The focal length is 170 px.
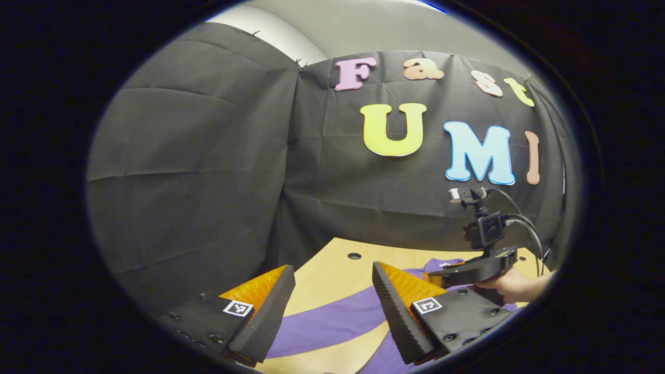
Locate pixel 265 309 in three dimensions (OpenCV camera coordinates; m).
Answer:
(-0.039, 0.080, 0.067)

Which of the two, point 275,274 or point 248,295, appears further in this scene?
point 275,274

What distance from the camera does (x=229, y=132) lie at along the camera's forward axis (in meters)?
0.725

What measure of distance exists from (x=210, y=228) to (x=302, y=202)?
59.3cm

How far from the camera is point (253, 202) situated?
0.912m

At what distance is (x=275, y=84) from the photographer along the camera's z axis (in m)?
0.955

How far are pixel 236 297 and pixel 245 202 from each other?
0.898 meters

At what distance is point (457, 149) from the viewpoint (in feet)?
2.027

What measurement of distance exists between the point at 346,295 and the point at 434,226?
569 millimetres

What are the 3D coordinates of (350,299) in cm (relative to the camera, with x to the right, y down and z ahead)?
(4.9, 33.4, 35.3)

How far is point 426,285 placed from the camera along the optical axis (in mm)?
86

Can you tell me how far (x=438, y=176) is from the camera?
67.8 centimetres

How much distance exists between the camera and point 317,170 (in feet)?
3.316

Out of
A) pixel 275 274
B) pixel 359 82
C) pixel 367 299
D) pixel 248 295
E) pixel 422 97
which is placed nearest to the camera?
pixel 248 295

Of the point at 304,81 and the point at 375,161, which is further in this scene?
the point at 304,81

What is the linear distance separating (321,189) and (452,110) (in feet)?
3.084

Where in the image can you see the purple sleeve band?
[332,319]

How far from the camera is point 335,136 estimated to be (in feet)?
3.150
